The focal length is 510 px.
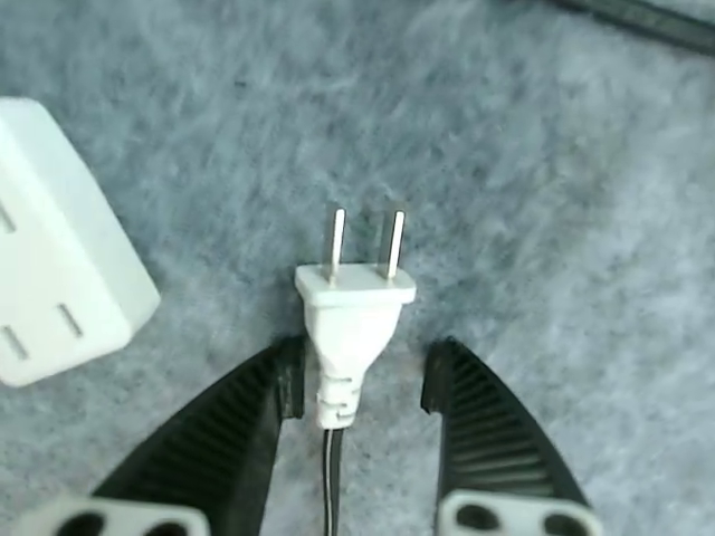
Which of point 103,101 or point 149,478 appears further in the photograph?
point 103,101

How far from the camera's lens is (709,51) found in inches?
4.70

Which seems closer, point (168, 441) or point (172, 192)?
point (168, 441)

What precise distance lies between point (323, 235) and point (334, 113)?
0.029 m

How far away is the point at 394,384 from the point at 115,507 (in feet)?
0.272

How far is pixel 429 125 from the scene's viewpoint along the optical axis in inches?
4.77

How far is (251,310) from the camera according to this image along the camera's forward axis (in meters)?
0.133

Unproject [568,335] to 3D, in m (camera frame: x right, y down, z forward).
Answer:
(0.061, 0.020, 0.142)

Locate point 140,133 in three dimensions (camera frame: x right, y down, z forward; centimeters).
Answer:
(-4.8, -3.0, 11.7)

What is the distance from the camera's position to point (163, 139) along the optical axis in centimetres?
11.7

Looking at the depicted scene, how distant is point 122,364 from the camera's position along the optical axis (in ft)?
0.442

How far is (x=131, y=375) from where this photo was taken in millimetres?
136

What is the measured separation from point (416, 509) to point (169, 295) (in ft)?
0.315

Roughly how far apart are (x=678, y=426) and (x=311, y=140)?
0.457ft

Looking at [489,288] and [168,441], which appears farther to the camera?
[489,288]

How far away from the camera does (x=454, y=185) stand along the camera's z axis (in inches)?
4.97

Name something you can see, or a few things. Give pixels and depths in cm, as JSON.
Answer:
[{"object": "grey carpet", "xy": [559, 168], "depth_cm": 12.7}, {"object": "outlet socket", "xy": [56, 269], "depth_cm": 10.2}]

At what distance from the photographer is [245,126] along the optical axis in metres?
0.118
